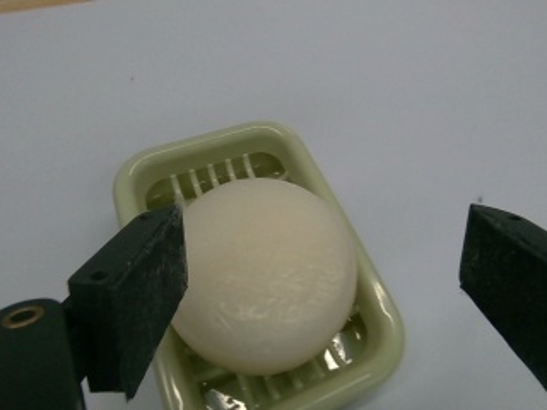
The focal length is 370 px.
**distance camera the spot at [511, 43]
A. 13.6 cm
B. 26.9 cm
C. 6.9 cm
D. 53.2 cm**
B

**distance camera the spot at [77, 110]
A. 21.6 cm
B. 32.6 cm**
A

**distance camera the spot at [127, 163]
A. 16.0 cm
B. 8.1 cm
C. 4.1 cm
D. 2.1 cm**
A

